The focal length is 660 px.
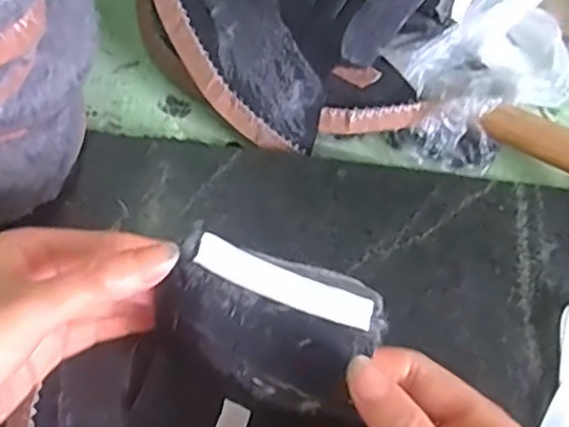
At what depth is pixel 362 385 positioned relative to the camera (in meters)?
0.251

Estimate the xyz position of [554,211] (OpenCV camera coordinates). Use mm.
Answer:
(162, -2, 405)

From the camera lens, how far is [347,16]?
0.396m

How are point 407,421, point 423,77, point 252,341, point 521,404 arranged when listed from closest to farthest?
point 407,421 → point 252,341 → point 521,404 → point 423,77

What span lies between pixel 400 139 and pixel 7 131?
245 millimetres

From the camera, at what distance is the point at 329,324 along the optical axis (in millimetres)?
273

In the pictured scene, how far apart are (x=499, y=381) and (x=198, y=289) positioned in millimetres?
180

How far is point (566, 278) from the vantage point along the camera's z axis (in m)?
0.386

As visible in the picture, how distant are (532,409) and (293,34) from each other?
249mm

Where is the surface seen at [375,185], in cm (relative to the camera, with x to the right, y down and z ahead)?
(5.6, -1.8, 40.6)

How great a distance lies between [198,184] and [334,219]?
0.279 ft

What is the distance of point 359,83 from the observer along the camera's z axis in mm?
434

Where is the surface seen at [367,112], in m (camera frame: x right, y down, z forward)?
(0.053, -0.065, 0.422)

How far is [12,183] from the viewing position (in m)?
0.363

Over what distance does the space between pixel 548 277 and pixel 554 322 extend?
0.028 m

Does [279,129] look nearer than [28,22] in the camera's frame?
No

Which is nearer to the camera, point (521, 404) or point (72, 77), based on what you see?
point (521, 404)

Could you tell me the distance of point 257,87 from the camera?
0.413m

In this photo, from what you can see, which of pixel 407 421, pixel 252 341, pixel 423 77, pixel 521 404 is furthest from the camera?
pixel 423 77

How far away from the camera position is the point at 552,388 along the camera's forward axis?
0.356 m

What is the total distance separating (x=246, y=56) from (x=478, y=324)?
208mm

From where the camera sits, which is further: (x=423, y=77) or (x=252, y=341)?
(x=423, y=77)

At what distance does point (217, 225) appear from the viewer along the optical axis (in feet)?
1.282
